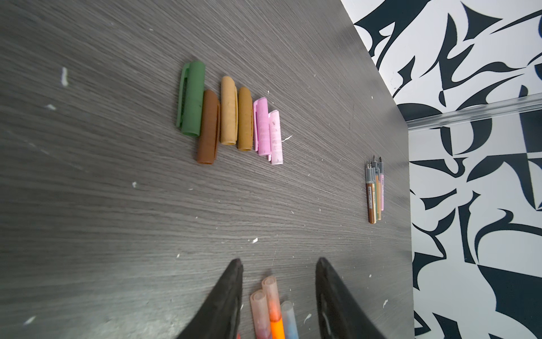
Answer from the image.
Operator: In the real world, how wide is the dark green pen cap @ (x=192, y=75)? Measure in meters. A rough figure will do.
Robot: 0.02 m.
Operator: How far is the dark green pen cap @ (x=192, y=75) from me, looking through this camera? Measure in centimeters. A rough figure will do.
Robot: 15 cm.
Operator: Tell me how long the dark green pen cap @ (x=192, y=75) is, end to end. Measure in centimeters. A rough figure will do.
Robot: 6 cm.
